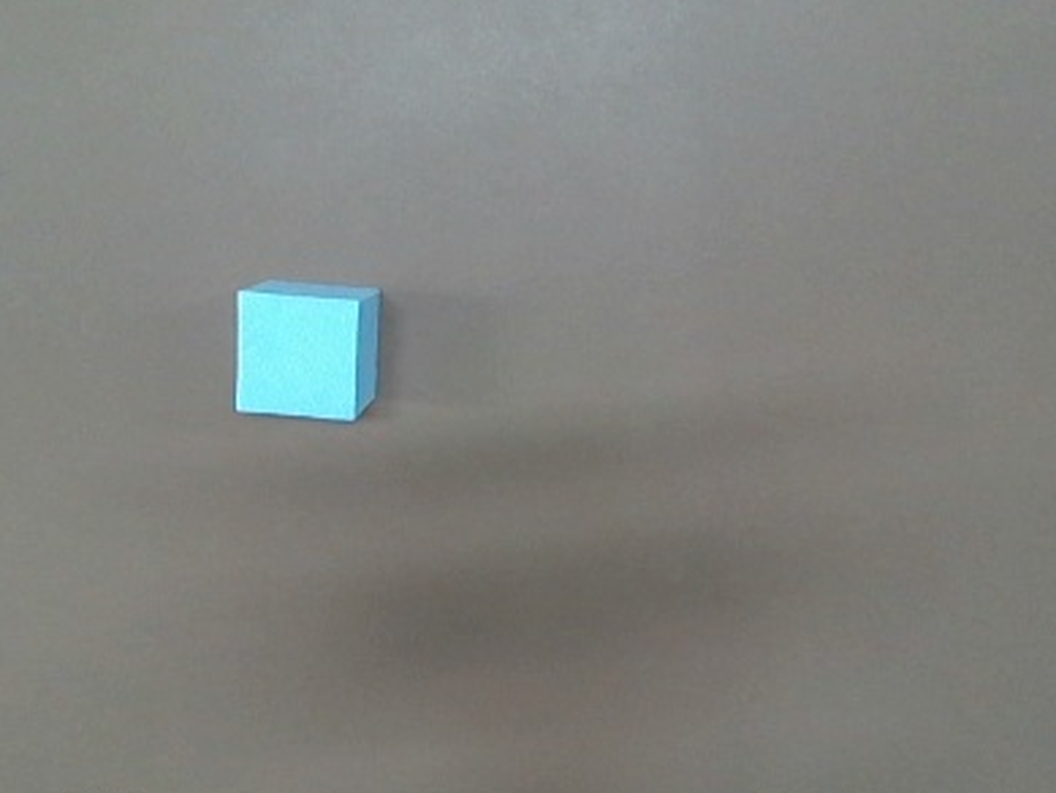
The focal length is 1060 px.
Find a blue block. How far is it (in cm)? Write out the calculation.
Location: (308, 335)
Opposite edges: (240, 347), (375, 353)
Span in pixels = √((375 − 240)² + (353 − 347)²) = 135 px
Physical span ≈ 6.6 cm
Depth = focal length × physical span / span in pixels = 1060 × 6.6 / 135 = 51.8 cm
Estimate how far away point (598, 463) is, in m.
0.578
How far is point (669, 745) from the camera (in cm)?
61.8
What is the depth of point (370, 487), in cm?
58.4
